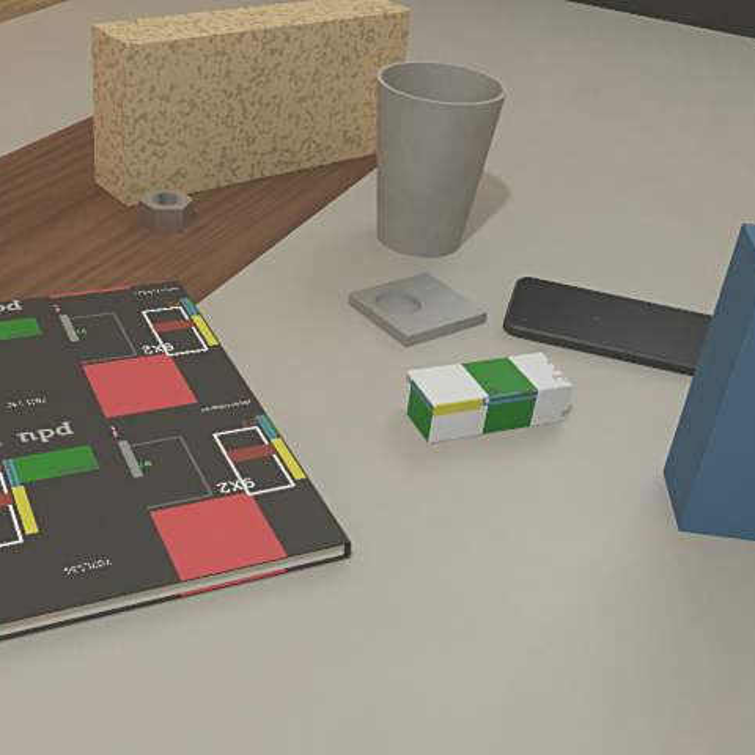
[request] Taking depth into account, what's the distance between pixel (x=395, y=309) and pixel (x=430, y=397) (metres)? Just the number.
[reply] 0.13
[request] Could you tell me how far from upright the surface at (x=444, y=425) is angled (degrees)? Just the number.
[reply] 0
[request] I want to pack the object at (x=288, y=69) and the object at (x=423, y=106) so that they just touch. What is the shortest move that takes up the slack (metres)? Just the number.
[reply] 0.09
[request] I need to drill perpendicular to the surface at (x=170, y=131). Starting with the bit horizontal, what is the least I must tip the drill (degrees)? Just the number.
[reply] 0
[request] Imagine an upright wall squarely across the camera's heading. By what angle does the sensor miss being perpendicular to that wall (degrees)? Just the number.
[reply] 58
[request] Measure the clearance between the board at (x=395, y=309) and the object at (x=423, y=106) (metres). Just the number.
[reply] 0.04
